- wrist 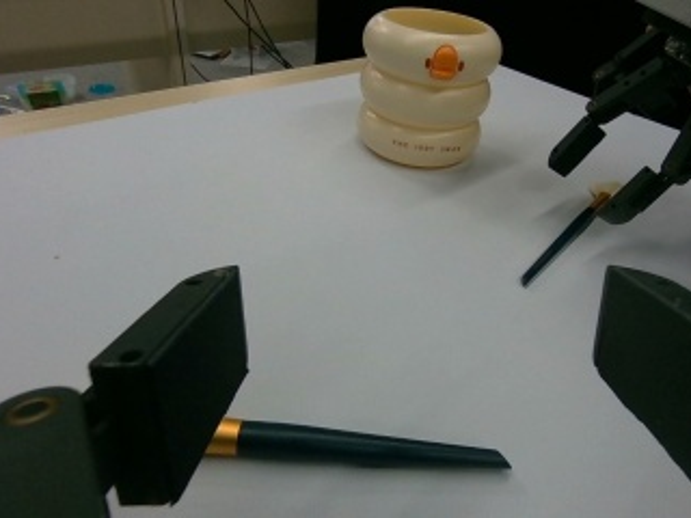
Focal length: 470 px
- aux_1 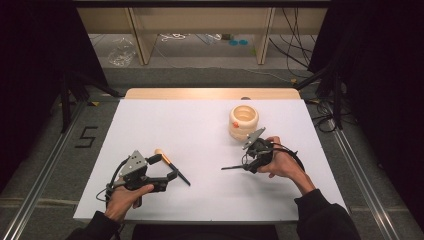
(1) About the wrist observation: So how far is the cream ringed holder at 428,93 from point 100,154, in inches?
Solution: 9.4 inches
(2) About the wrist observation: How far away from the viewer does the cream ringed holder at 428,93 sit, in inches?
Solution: 12.8 inches
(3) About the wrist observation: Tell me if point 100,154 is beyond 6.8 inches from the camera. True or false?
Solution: true
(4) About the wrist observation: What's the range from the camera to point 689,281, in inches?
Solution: 11.0 inches
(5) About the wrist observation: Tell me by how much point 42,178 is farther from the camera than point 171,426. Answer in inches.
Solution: 9.9 inches
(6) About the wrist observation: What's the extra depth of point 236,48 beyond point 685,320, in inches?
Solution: 63.3 inches
